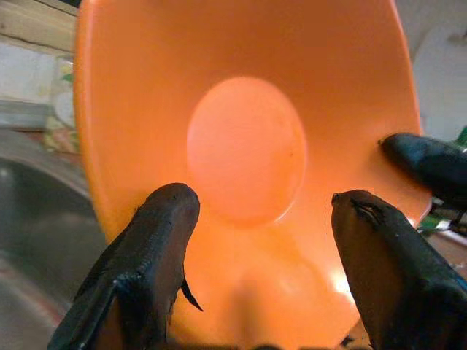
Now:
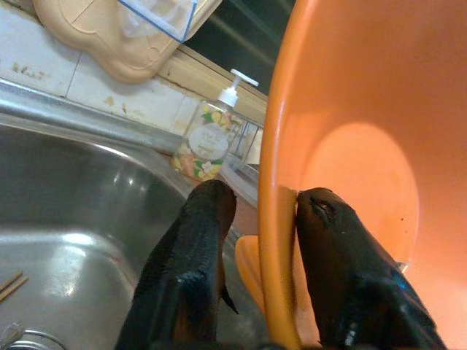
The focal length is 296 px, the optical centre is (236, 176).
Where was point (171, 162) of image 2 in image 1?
[41, 141]
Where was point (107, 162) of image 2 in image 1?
out of view
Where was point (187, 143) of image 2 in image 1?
[54, 115]
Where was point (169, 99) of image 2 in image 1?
[17, 61]
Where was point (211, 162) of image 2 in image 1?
hidden
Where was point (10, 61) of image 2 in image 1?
out of view
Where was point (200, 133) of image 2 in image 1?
[68, 100]
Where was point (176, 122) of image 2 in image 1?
[38, 89]
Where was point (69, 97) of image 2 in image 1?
out of view
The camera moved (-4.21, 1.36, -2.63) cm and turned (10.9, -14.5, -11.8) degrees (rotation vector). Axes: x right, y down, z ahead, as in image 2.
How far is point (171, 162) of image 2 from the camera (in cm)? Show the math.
Same point in image 1: (41, 141)
Lens distortion: small
Without the rotation = (41, 141) rotated by (-10.9, 14.5, 11.8) degrees = (140, 171)
Parallax in x = 140 − 171 = -31 px
Pixels from centre = 140 − 236 = -96 px
Depth = (focal length × move right − pixels from centre × move ahead) ÷ parallax = (296 × (-4.21) − (-96) × (-2.63)) ÷ (-31) = (-1246.16 − 252.48) ÷ (-31) = -1498.64 ÷ (-31) = 48.3 cm
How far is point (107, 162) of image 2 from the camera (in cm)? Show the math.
Same point in image 1: out of view, so can't triangulate
Depth by eye ≈ 39.9 cm
